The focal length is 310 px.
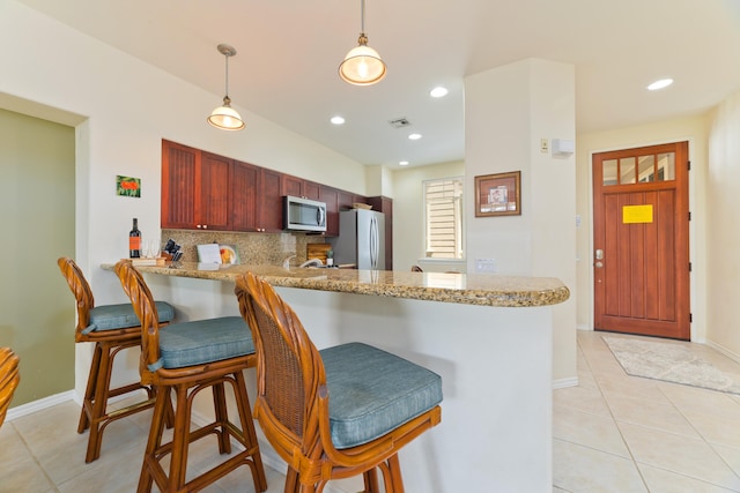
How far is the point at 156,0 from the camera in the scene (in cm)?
194

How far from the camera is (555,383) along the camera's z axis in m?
2.59

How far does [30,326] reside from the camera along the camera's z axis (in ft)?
7.37

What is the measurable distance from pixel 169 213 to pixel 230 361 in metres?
2.05

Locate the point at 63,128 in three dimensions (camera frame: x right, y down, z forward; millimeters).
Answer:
(-2410, -926, 2396)

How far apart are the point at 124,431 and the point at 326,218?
327 centimetres

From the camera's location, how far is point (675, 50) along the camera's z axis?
244 centimetres

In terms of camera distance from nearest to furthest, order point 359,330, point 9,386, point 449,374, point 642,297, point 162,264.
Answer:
point 9,386
point 449,374
point 359,330
point 162,264
point 642,297

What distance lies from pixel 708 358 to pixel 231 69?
546 cm

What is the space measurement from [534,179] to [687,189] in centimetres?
271

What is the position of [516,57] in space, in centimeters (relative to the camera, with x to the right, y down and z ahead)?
(122, -159, 255)

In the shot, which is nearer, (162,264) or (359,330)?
(359,330)

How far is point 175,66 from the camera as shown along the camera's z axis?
263 centimetres

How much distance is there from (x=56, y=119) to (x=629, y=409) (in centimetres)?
469

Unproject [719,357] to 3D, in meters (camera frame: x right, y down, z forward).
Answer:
(3.65, 1.16, 3.19)

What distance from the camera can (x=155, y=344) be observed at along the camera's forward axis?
117 centimetres

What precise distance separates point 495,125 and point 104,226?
3283mm

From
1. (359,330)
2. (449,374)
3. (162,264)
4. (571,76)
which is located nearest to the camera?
(449,374)

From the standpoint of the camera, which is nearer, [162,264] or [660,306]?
[162,264]

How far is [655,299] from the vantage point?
3908 millimetres

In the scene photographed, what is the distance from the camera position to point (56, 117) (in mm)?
2229

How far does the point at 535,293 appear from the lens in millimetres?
755

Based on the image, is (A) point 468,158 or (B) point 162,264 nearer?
(B) point 162,264
